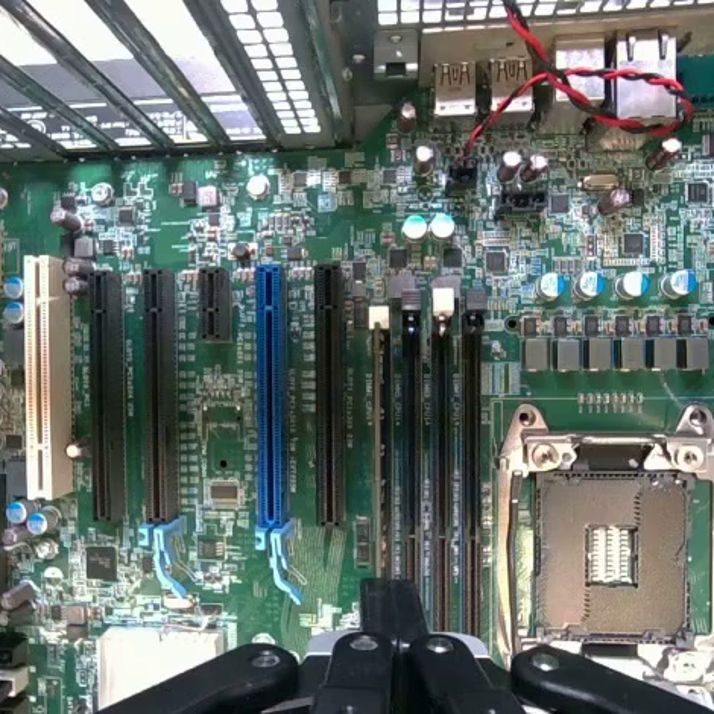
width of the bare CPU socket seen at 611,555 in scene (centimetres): 5
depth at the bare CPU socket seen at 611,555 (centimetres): 20
